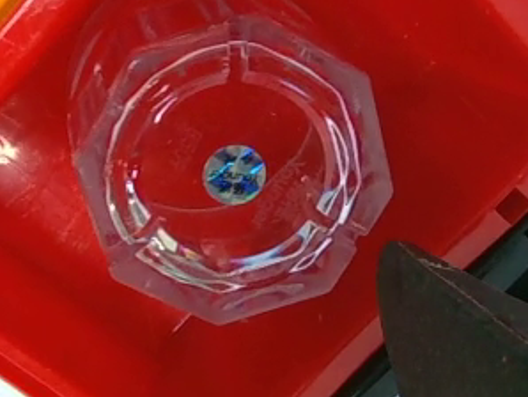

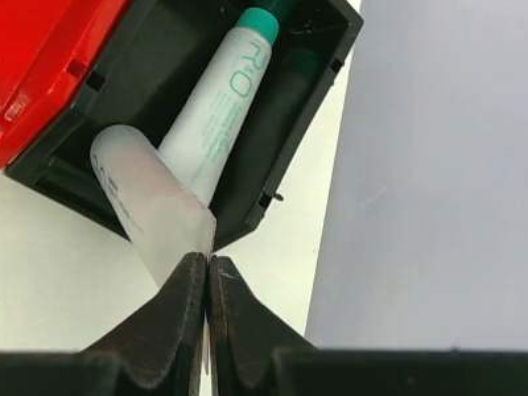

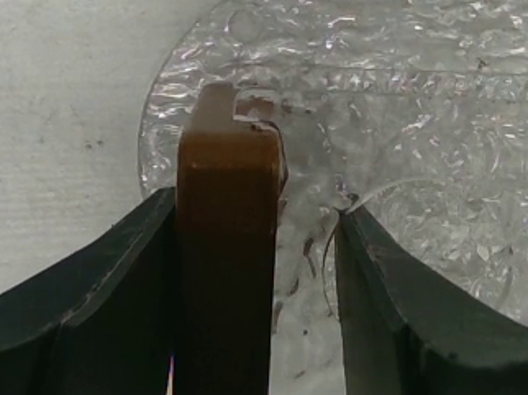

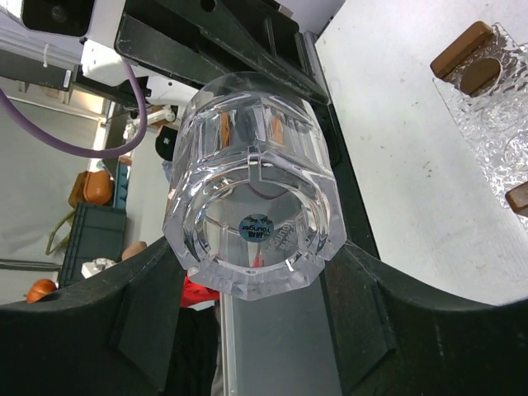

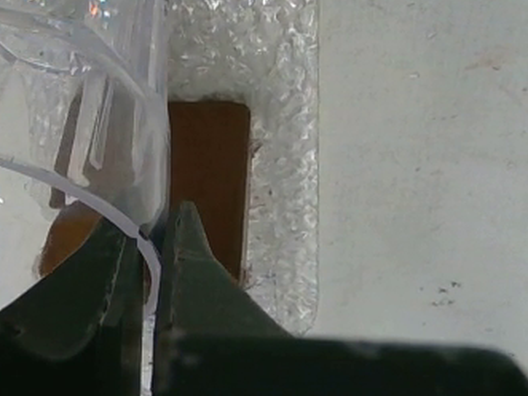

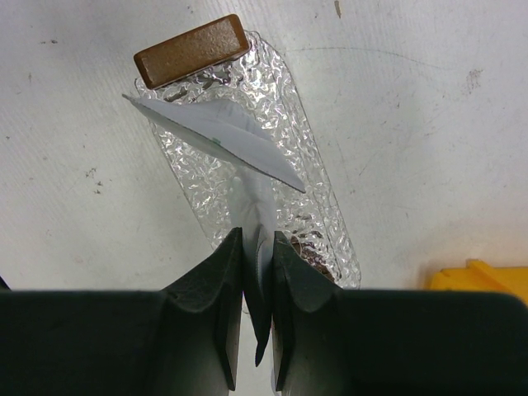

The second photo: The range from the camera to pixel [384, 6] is 43.8 centimetres.
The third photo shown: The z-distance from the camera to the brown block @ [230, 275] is 11.9 centimetres.
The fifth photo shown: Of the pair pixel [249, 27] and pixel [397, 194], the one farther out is pixel [397, 194].
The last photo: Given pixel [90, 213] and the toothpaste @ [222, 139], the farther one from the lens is pixel [90, 213].
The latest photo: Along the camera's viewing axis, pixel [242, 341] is 32.8 centimetres out.
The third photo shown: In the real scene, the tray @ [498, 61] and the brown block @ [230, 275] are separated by 12.5 centimetres, point to point.
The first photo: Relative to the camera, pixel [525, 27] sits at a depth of 15.9 centimetres.
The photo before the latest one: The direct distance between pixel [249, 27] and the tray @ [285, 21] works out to 1.2 centimetres.
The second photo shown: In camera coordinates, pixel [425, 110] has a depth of 40.1 centimetres.
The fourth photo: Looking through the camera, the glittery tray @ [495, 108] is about 35.6 centimetres away.
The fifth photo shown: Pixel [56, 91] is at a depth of 11.8 centimetres.
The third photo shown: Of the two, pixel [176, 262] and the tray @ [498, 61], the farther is the tray @ [498, 61].
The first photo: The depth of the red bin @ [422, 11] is 19.2 centimetres.
